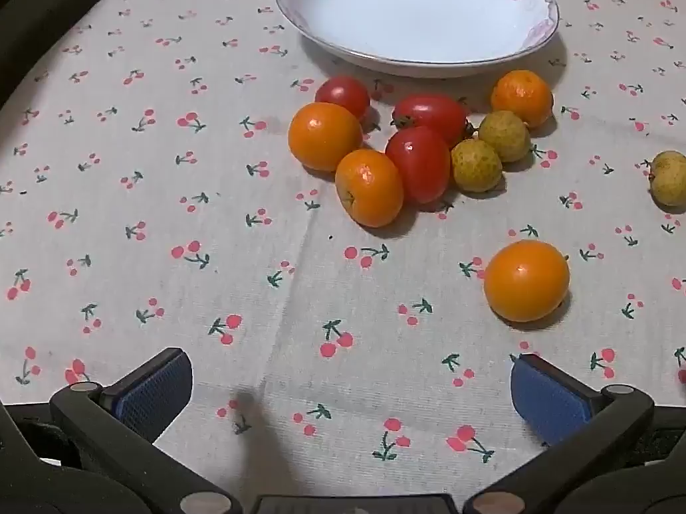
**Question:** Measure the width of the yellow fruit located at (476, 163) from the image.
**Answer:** About 0.024 m

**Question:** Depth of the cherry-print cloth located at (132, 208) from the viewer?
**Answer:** About 0.234 m

